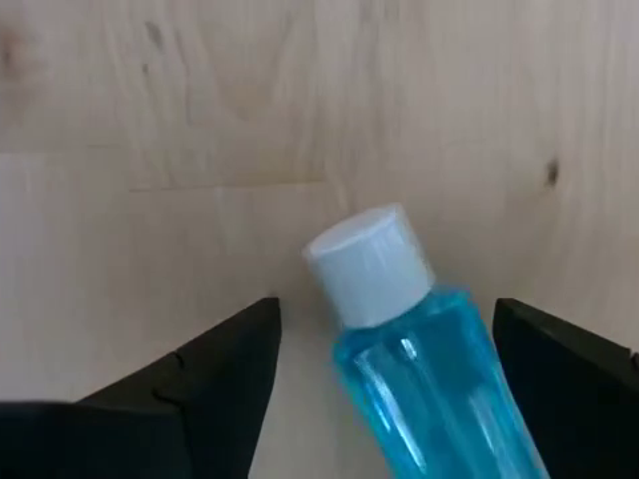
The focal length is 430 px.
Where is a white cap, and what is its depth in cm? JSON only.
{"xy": [364, 257], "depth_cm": 9.3}
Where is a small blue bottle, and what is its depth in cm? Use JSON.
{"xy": [414, 351], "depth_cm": 10.0}
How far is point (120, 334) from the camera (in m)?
0.11
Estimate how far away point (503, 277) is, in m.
0.11
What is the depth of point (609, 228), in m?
0.12
